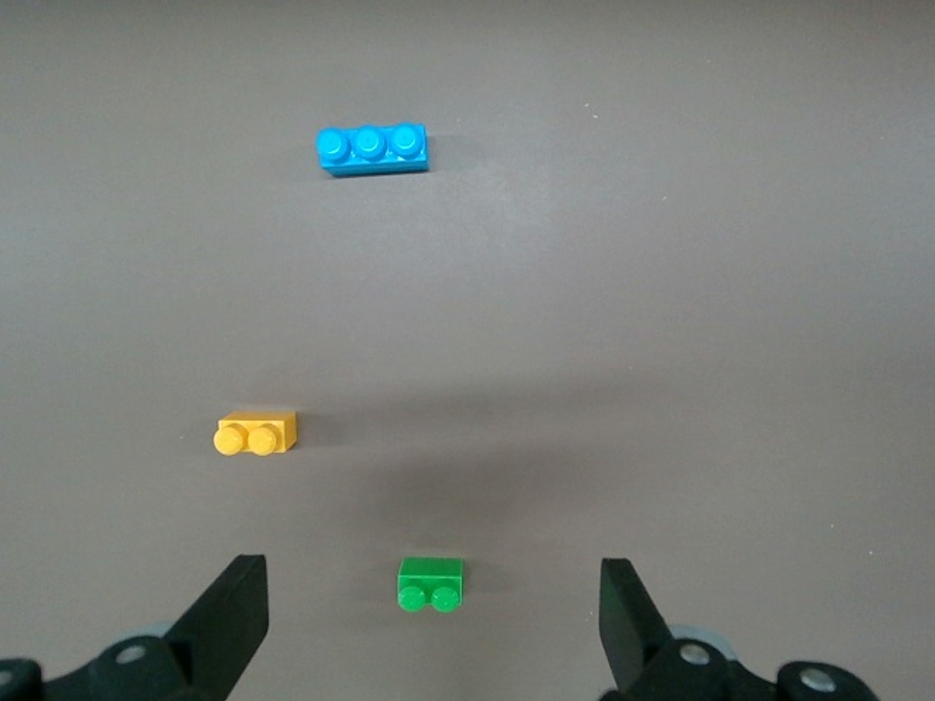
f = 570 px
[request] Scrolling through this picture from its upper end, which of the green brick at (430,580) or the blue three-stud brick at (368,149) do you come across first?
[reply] the blue three-stud brick
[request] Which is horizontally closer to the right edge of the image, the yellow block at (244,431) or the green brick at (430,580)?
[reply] the green brick
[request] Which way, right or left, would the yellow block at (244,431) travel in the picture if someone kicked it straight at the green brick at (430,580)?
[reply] right
